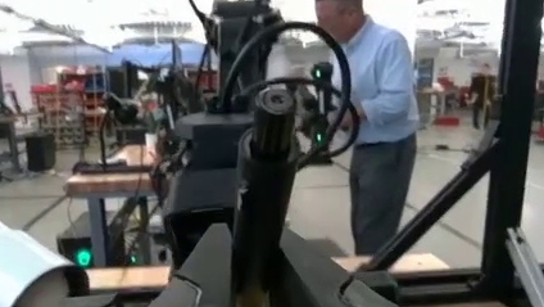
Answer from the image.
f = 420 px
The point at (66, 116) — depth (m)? 5.373 m.
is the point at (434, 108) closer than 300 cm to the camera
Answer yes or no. No.
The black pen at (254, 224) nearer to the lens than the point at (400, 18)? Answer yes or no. Yes.
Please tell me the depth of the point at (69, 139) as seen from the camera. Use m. 5.470 m.
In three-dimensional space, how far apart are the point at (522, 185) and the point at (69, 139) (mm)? 5788 mm.
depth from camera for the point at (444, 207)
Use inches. 23.6 in.
